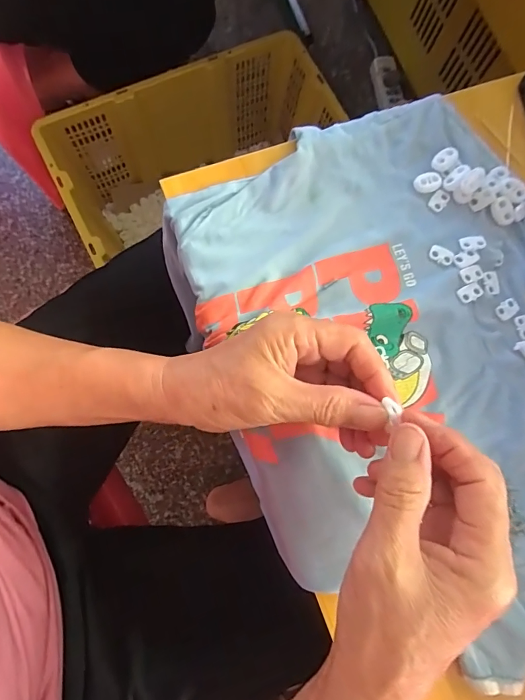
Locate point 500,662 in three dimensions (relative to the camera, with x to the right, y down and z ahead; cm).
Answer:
(14.9, 19.5, 24.8)

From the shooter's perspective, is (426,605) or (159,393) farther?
(159,393)

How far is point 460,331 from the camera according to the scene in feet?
0.965

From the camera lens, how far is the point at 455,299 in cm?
30.0

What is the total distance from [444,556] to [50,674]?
319 mm

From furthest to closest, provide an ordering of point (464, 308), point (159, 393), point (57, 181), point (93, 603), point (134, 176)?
point (134, 176) > point (57, 181) > point (93, 603) > point (464, 308) > point (159, 393)

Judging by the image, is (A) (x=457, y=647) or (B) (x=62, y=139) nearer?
(A) (x=457, y=647)

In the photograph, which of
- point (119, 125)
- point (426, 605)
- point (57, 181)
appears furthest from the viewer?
point (119, 125)

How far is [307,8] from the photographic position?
1030 mm

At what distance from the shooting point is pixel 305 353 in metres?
0.224

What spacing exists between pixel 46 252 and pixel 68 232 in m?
0.063

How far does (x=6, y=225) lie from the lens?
0.841m

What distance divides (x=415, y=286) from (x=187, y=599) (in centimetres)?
34.3

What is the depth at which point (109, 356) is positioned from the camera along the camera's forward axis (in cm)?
25.4

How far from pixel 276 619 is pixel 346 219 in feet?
1.122

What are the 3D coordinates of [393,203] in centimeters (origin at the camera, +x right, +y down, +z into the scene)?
(10.4, -11.7, 31.7)

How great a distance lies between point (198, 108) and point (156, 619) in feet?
2.506

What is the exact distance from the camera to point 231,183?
0.304m

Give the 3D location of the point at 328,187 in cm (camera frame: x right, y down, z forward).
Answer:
(5.2, -12.7, 31.1)

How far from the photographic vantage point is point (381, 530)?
18.0 centimetres

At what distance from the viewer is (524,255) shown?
0.315 m

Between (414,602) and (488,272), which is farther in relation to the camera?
(488,272)

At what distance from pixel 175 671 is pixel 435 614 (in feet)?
0.862
